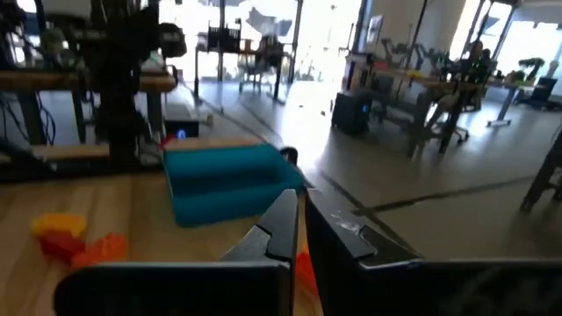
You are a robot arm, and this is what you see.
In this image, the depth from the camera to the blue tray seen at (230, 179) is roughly 66.5 cm.
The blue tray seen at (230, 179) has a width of 27.0 cm.
